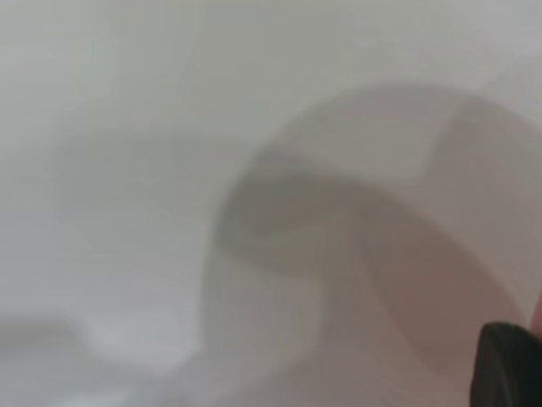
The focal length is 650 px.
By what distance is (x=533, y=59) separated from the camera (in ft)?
0.95

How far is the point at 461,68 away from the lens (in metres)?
0.27

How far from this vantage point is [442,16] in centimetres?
27.5

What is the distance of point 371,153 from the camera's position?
249mm

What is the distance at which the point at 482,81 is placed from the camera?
277 millimetres
